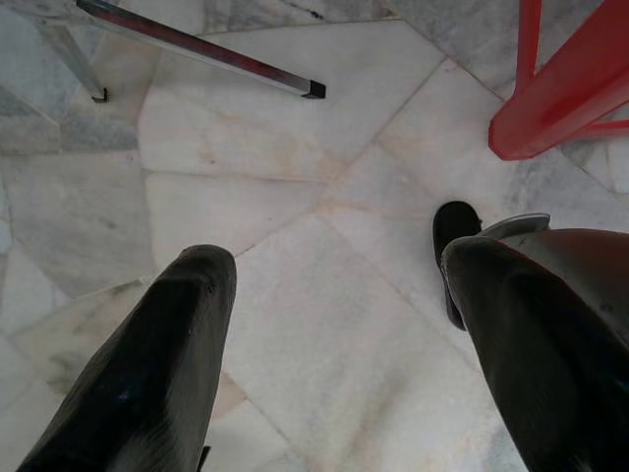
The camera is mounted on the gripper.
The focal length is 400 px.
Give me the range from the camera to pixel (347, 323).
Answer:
659 mm
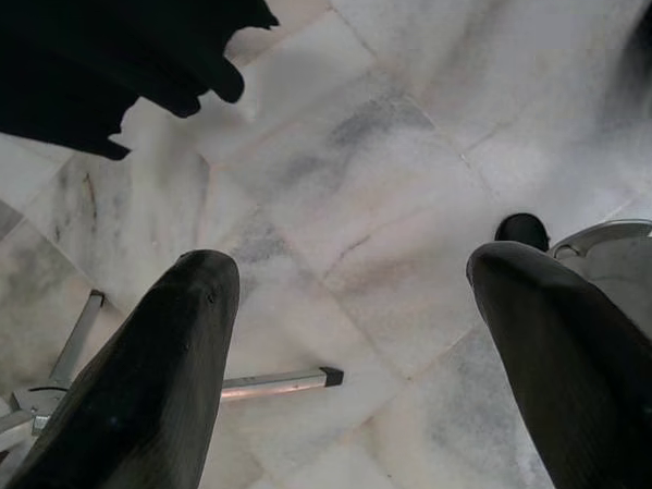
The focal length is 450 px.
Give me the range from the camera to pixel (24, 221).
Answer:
869 mm
